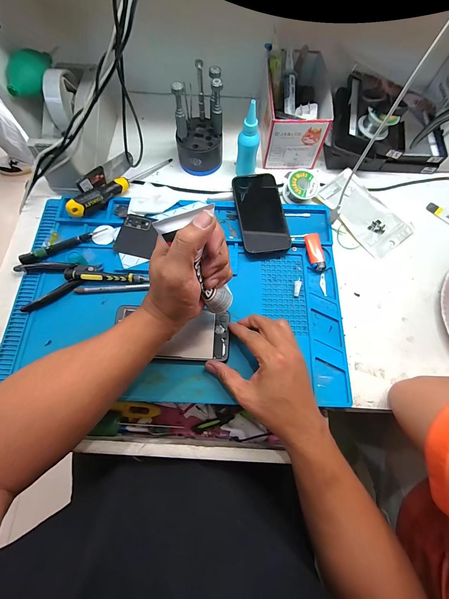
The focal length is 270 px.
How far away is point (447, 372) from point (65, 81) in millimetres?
702

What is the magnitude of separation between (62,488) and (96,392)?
47.8 cm

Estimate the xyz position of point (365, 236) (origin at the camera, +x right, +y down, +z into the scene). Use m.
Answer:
(0.237, -0.105, 0.450)

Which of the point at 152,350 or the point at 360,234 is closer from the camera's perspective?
the point at 152,350

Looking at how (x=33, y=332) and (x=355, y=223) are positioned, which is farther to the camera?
(x=355, y=223)

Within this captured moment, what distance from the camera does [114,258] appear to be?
42.0 cm

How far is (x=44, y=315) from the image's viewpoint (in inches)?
15.49

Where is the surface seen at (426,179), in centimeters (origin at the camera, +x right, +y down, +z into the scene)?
(37.7, -22.5, 50.3)

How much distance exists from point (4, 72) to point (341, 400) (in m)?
0.660

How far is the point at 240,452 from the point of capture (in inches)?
13.98

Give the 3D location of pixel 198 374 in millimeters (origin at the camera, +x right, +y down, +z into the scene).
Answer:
(-35, 102, 367)

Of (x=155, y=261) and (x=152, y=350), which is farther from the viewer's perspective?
(x=152, y=350)

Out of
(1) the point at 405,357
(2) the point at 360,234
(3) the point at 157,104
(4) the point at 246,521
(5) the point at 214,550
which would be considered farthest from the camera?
(3) the point at 157,104

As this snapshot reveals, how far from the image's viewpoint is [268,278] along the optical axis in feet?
1.380

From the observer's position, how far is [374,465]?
1.785 ft

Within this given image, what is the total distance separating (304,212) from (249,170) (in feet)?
0.403

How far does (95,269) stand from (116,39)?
281mm

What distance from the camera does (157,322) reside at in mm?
278

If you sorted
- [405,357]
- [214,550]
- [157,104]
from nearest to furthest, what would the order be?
[214,550], [405,357], [157,104]

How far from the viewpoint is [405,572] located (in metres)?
0.279

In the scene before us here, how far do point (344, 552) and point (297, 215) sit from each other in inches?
17.72

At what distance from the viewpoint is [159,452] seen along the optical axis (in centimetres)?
35.5

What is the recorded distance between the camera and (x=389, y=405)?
35.3 centimetres
